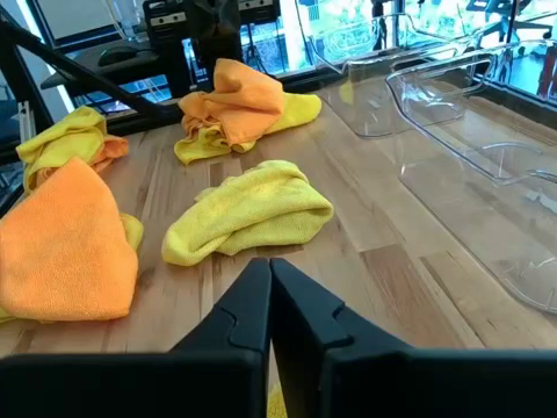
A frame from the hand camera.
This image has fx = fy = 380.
The distance from the camera to the orange towel @ <52, 259> is 34.5 cm.
To fit around the bright yellow fluffy microfiber towel @ <265, 209>, the fingers should spread 6.9 cm.
The longest measurement of the bright yellow fluffy microfiber towel @ <265, 209> is around 14.3 cm.
